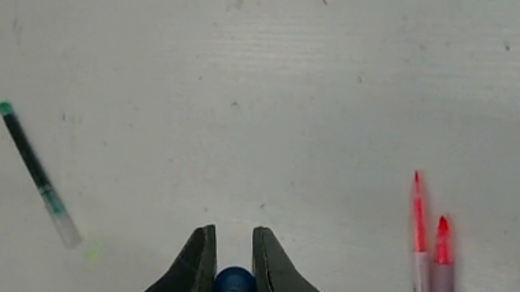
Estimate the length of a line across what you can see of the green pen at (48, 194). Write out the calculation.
Actual span ≈ 14.1 cm
Edges: (2, 101), (75, 246)
Span in the image = √((75 - 2)² + (246 - 101)²) = 162 px
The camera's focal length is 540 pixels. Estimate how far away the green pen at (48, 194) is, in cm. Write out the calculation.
Depth = focal length × actual span / span in the image = 540 × 14.1 / 162 = 47.0 cm
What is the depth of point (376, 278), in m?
0.325
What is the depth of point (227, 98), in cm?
36.7
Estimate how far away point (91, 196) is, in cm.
42.9
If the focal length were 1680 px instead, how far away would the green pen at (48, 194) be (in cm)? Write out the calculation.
Depth = focal length × actual span / span in the image = 1680 × 14.1 / 162 = 146.2 cm
